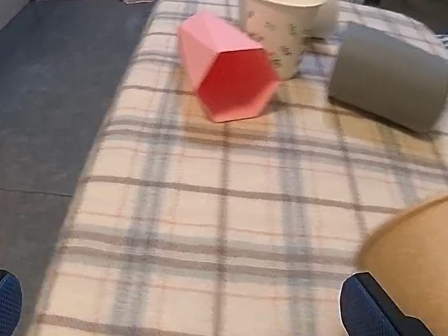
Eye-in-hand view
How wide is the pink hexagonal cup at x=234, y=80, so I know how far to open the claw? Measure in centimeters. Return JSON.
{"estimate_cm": 5.8}
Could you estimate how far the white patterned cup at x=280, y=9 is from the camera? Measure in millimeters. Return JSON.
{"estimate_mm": 294}
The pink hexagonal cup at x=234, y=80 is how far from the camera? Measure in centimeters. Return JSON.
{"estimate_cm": 28.1}
